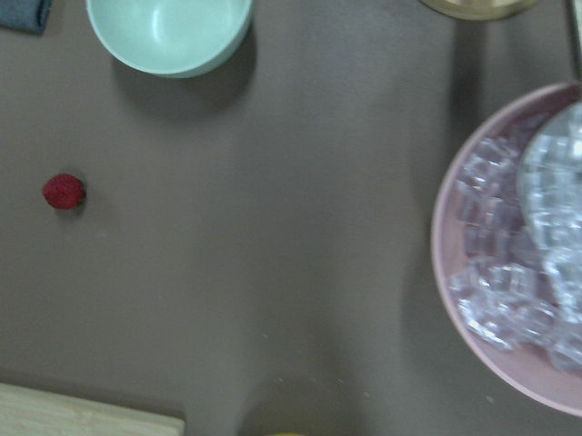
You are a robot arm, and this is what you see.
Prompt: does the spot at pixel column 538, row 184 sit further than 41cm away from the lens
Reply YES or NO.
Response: NO.

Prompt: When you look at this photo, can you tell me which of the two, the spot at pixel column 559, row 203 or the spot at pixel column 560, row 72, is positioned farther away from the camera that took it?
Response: spot at pixel column 560, row 72

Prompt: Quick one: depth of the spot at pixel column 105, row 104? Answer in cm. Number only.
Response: 38.5

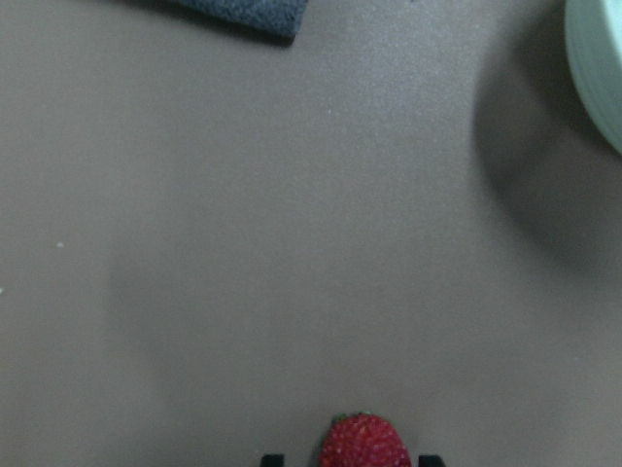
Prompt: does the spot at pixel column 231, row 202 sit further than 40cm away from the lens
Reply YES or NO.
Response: NO.

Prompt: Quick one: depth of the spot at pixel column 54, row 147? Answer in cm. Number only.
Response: 17.2

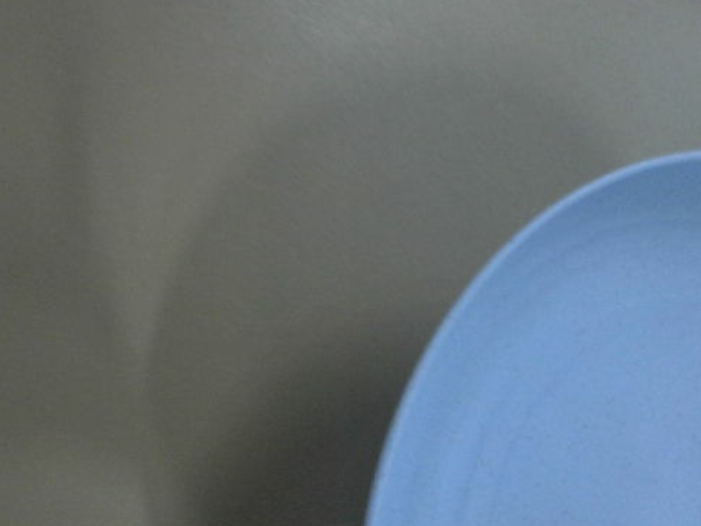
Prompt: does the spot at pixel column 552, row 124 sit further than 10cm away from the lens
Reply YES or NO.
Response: YES.

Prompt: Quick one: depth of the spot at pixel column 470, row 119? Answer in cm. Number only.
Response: 24.9

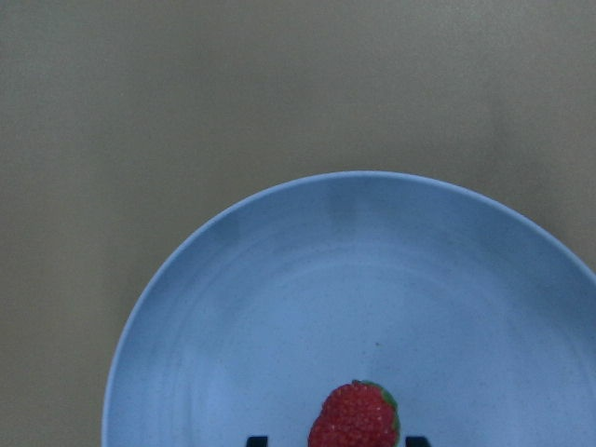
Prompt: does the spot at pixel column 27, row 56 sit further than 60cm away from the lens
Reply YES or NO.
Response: NO.

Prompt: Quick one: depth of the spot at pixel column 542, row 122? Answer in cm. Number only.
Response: 19.2

